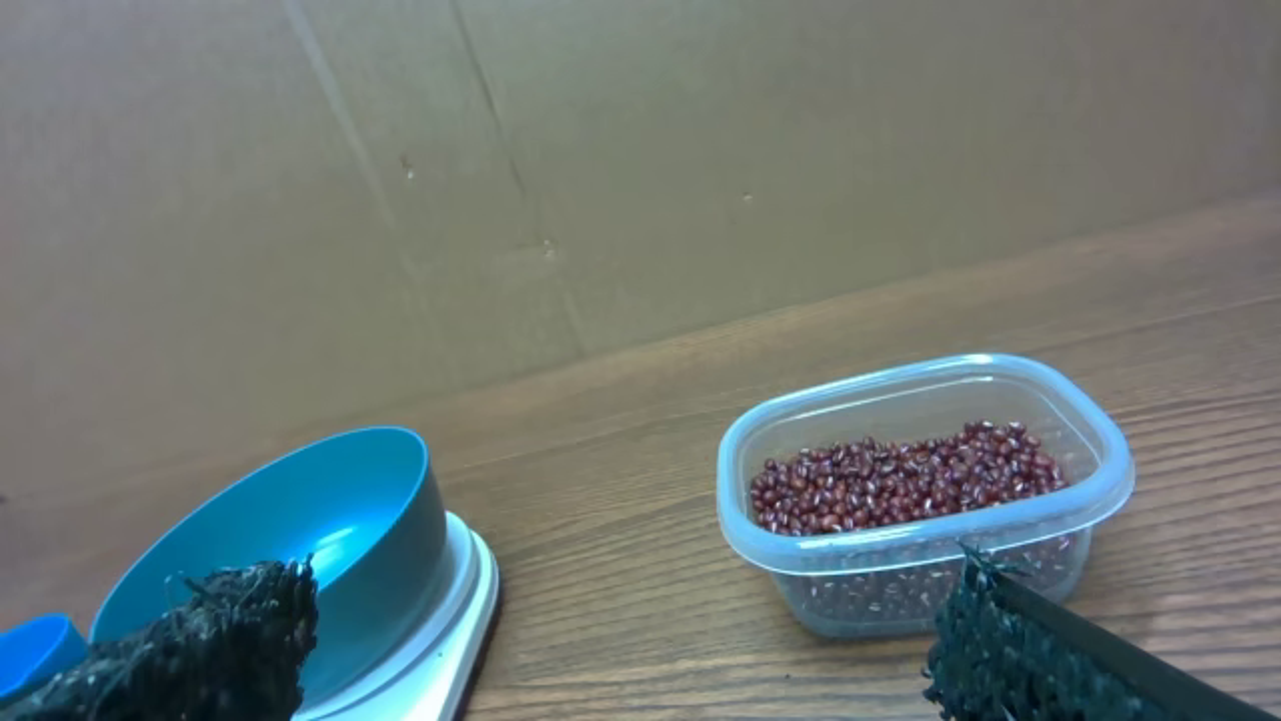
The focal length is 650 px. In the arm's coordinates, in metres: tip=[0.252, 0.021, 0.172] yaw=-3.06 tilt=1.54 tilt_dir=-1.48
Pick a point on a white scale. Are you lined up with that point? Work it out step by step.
White scale: at (411, 687)
Where the gripper would land if it went straight down: below the image
Gap right in the image ≈ -0.167 m
Gap up in the image ≈ 0.138 m
Image right, in the arm's axes = (cos(yaw), sin(yaw)) = (cos(-3.06), sin(-3.06)) = (-0.997, -0.082)
Image up, in the arm's axes = (-sin(yaw), cos(yaw)) = (0.082, -0.997)
Move = gap right * image right + gap up * image up = -0.167 * (-0.997, -0.082) + 0.138 * (0.082, -0.997) = (0.178, -0.124) m
Goal = tip + move = (0.252, 0.021) + (0.178, -0.124) = (0.430, -0.103) m
Distance to move = sqrt(0.178^2 + (-0.124)^2) = 0.217 m
Lined up (within 0.02 m)? 0.217 >= 0.02, so no
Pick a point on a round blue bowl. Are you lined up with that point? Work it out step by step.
Round blue bowl: at (341, 503)
Where the gripper would land if it went straight down: below the image
Gap right in the image ≈ -0.234 m
Gap up in the image ≈ 0.252 m
Image right, in the arm's axes = (cos(yaw), sin(yaw)) = (cos(-3.06), sin(-3.06)) = (-0.997, -0.082)
Image up, in the arm's axes = (-sin(yaw), cos(yaw)) = (0.082, -0.997)
Move = gap right * image right + gap up * image up = -0.234 * (-0.997, -0.082) + 0.252 * (0.082, -0.997) = (0.254, -0.232) m
Goal = tip + move = (0.252, 0.021) + (0.254, -0.232) = (0.506, -0.211) m
Distance to move = sqrt(0.254^2 + (-0.232)^2) = 0.344 m
Lined up (within 0.02 m)? 0.344 >= 0.02, so no
